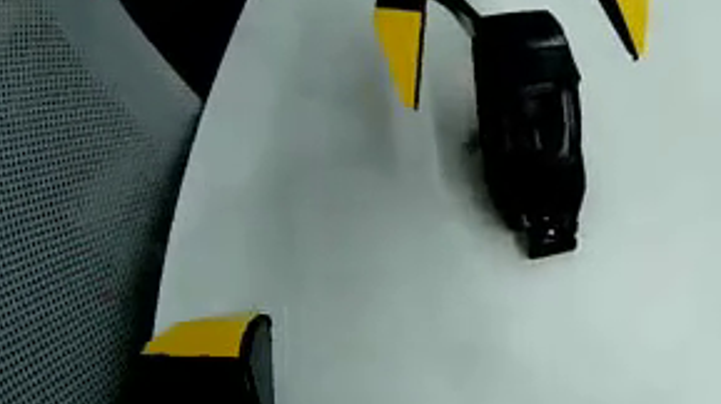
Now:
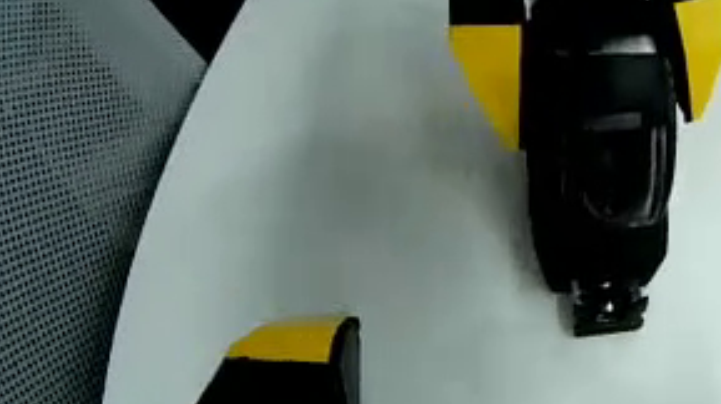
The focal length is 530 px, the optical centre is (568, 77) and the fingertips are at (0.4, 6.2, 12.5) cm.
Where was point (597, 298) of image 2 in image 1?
[541, 226]
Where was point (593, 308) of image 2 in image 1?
[539, 234]
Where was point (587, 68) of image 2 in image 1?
[515, 59]
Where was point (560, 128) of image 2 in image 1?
[504, 97]
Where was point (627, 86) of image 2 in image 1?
[547, 66]
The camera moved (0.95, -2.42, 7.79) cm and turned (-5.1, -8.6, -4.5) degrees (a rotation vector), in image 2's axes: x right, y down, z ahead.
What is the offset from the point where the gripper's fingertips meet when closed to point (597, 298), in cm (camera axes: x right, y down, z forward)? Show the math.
Match in image 1: (541, 226)
Lens distortion: small
Without the rotation = (541, 226) rotated by (5.1, 8.6, 4.5) degrees = (611, 177)
Shift in y = 177 - 298 = -121 px
Pixels from centre = 177 - 77 = 100 px
Depth = (focal length * move down - pixels from centre * move ahead) / shift = (530 * (-2.42) - 100 * 7.79) / (-121) = (-1282.6 - 779) / (-121) = -2061.6 / (-121) = 17.0 cm
Right of the camera ~ 1.0 cm
Down from the camera ~ 7.6 cm
From the fingertips = (right, down, depth) - fingertips = (1.0, 7.6, 17.0) - (0.4, 6.2, 12.5) = (0.6, 1.4, 4.5) cm
If I closed now, would that point be between the fingertips? no
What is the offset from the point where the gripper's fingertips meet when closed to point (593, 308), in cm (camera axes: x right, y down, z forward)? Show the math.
Match in image 1: (539, 234)
Lens distortion: large, but it mostly cancels out here
Without the rotation = (539, 234) rotated by (5.1, 8.6, 4.5) degrees = (608, 184)
Shift in y = 184 - 308 = -124 px
Pixels from centre = 184 - 77 = 107 px
Depth = (focal length * move down - pixels from centre * move ahead) / shift = (530 * (-2.42) - 107 * 7.79) / (-124) = (-1282.6 - 833.53) / (-124) = -2116.13 / (-124) = 17.1 cm
Right of the camera ~ 0.8 cm
Down from the camera ~ 8.0 cm
From the fingertips = (right, down, depth) - fingertips = (0.8, 8.0, 17.1) - (0.4, 6.2, 12.5) = (0.4, 1.8, 4.6) cm
If I closed now, would that point be between the fingertips? no
